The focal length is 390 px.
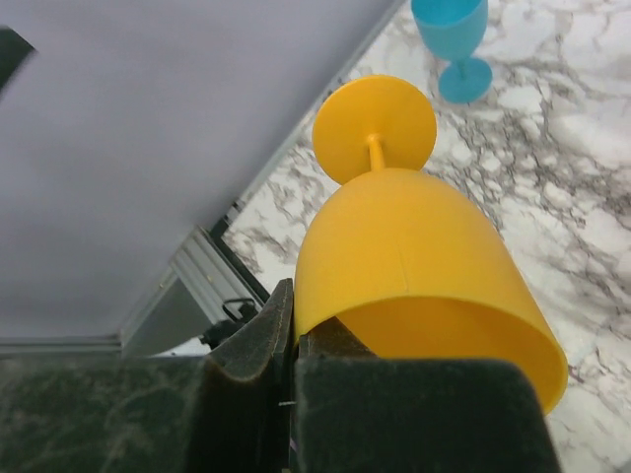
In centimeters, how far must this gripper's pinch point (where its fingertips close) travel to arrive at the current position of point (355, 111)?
11.7

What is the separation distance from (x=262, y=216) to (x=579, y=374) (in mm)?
502

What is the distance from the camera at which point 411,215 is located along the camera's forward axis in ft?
0.372

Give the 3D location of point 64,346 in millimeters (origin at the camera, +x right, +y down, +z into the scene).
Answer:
(-449, 189, 676)

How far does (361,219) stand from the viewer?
118 mm

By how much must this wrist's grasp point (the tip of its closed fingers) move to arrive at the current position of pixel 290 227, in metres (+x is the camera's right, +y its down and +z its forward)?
(-0.041, -0.040, 0.498)

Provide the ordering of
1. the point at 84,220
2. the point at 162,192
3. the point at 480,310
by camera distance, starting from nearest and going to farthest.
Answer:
the point at 480,310
the point at 84,220
the point at 162,192

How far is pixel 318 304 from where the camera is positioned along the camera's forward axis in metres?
0.101

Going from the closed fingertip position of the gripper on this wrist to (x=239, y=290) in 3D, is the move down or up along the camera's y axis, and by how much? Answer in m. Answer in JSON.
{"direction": "down", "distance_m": 0.068}

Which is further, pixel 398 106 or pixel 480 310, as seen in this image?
pixel 398 106

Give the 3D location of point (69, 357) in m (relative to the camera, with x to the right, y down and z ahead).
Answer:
(-0.438, 0.208, 0.672)

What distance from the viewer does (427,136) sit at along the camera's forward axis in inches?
8.98

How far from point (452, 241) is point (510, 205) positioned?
0.450 m

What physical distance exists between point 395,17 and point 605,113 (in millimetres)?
359

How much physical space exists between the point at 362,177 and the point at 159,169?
54.2 cm

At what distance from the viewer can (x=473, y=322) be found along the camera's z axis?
0.145 meters

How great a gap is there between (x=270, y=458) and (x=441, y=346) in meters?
0.099

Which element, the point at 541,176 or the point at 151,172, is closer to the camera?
the point at 541,176

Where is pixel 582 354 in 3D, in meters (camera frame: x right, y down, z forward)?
(0.298, 0.130, 0.431)

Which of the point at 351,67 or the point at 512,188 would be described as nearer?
the point at 512,188

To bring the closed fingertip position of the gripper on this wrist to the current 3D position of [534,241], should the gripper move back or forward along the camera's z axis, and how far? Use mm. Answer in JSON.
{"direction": "forward", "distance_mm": 328}

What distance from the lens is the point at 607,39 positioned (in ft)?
1.614

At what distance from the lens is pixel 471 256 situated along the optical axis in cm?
10.3

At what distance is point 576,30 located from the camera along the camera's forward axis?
51.2cm

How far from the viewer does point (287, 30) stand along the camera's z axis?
1.960 ft

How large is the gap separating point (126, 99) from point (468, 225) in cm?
52.7

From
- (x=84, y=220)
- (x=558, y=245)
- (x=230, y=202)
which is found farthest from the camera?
(x=230, y=202)
